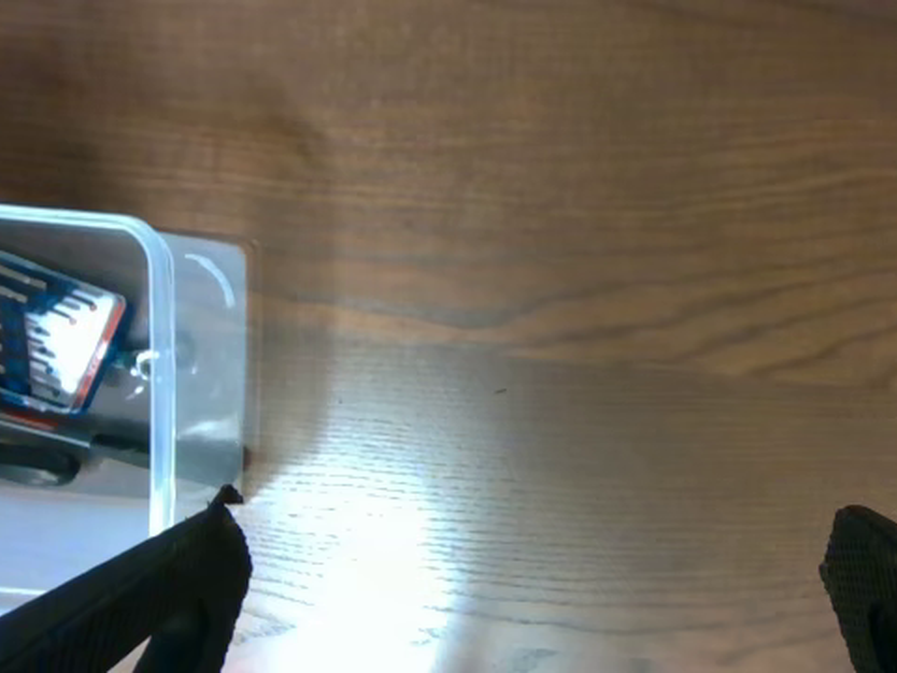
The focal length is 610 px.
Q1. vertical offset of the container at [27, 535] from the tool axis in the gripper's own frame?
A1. The gripper should go 7.8 inches down.

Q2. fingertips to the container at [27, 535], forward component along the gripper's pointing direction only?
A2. I'd say 8.4 inches.

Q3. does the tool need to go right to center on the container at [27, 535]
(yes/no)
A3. no

